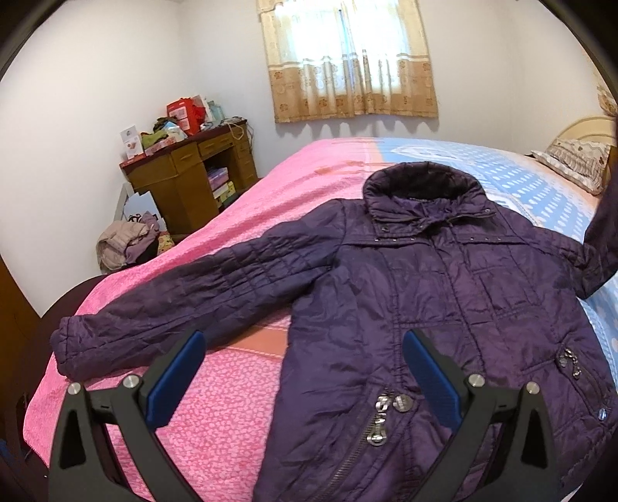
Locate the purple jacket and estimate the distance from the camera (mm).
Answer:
(417, 294), 226 mm

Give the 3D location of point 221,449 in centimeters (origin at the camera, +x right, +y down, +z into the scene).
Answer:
(-6.8, 15.5, 15.0)

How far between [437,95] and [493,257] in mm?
2025

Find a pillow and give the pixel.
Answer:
(576,160)

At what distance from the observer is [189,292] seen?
0.24 m

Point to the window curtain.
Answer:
[353, 62]

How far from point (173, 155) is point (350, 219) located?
132.4 cm

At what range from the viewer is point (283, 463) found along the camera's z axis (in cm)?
12.1

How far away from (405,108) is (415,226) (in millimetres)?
1846

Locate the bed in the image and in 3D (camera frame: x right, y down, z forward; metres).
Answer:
(216,406), at (-0.078, 0.128, 0.182)

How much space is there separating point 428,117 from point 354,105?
2.153 ft

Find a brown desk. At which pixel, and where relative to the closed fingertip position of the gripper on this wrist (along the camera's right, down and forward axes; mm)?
(193,170), offset (-713, -659, 1240)

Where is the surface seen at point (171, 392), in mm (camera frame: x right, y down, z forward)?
(-50, 48, 72)

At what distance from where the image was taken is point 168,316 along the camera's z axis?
0.23 meters

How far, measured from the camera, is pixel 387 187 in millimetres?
407

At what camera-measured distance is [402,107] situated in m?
1.53

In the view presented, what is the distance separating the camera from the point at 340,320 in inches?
8.52

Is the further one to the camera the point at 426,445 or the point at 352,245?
the point at 352,245

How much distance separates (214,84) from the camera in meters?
1.71

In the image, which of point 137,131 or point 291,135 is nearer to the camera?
point 137,131

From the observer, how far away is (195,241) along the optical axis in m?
0.42

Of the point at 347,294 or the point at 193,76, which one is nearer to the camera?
the point at 347,294
